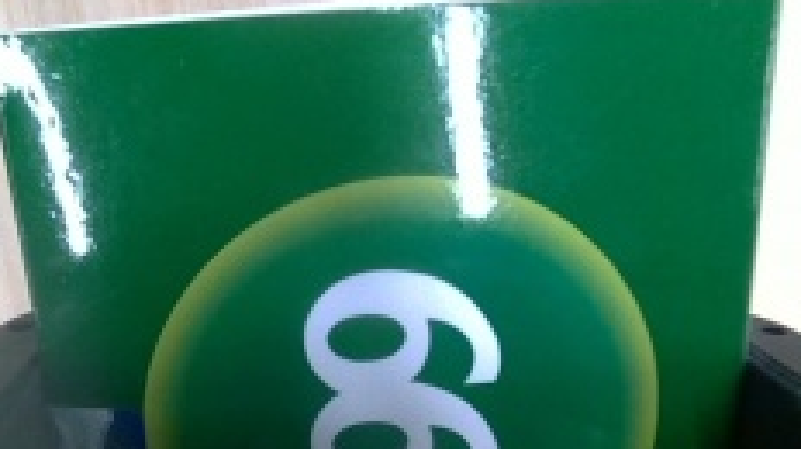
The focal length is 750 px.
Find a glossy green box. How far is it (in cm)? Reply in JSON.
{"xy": [384, 219], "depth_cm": 7.2}
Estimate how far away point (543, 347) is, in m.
0.07
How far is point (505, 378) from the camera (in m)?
0.07
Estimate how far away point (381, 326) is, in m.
0.07
